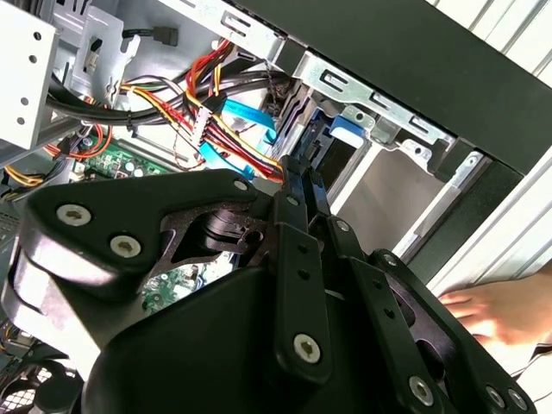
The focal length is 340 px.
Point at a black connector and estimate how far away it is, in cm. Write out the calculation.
Position in the image: (166, 34)
Opposite edges: (153, 36), (178, 36)
Size in pixels = 178 − 153 = 25 px
Actual size ≈ 2.0 cm
Distance = focal length × actual size ÷ size in pixels = 340 × 2.0 ÷ 25 = 27.2 cm
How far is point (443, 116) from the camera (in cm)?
14.9
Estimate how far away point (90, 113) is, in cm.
23.9
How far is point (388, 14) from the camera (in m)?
0.13
